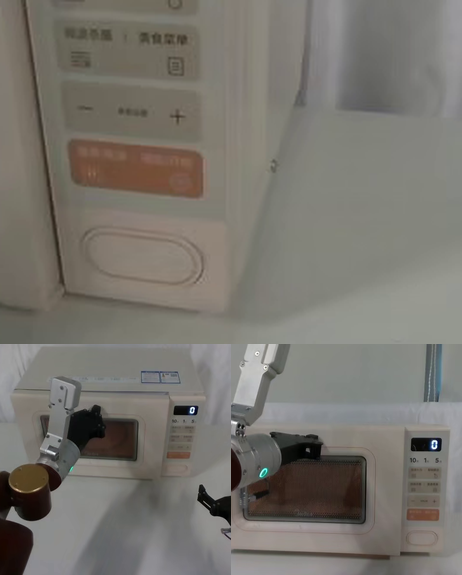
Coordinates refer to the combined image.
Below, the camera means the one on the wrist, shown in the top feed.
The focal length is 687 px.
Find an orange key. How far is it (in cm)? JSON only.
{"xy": [134, 168], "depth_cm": 29.1}
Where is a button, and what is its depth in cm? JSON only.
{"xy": [141, 254], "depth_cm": 31.4}
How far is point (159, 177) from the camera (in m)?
0.291
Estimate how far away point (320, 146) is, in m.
0.500
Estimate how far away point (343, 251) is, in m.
0.390
